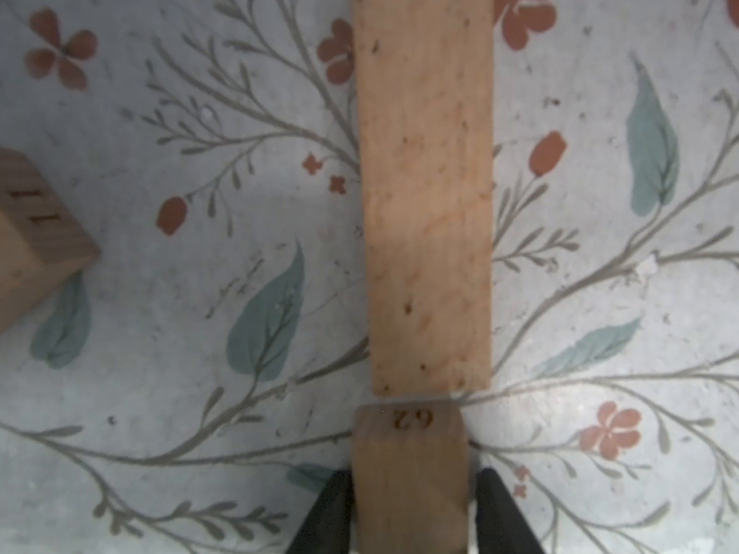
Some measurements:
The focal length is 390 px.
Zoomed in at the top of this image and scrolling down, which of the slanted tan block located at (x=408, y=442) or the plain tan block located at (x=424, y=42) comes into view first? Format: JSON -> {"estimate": "the plain tan block"}
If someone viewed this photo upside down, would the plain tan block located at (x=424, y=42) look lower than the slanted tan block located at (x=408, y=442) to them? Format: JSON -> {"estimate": "yes"}
